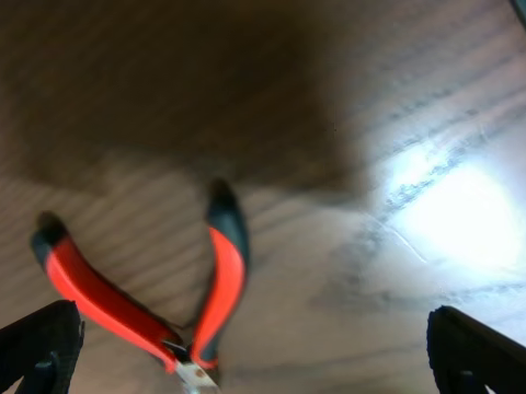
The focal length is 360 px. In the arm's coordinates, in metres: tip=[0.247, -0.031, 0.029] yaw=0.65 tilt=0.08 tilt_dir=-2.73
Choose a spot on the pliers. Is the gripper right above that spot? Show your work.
Pliers: at (226, 285)
Going straight down, the gripper lands at: (262, 237)
Gap right in the picture ≈ -0.012 m
Gap up in the picture ≈ -0.015 m
Picture right, in the arm's axes = (cos(yaw), sin(yaw)) = (cos(0.65), sin(0.65)) = (0.796, 0.605)
Picture up, in the arm's axes = (-sin(yaw), cos(yaw)) = (-0.605, 0.796)
Move = gap right * picture right + gap up * picture up = -0.012 * (0.796, 0.605) + (-0.015) * (-0.605, 0.796) = (0.000, -0.019) m
Goal = tip + move = (0.247, -0.031) + (0.000, -0.019) = (0.247, -0.050) m
Length of the move = sqrt(0.000^2 + (-0.019)^2) = 0.019 m
Lined up (within 0.02 m)? 0.019 < 0.02, so yes
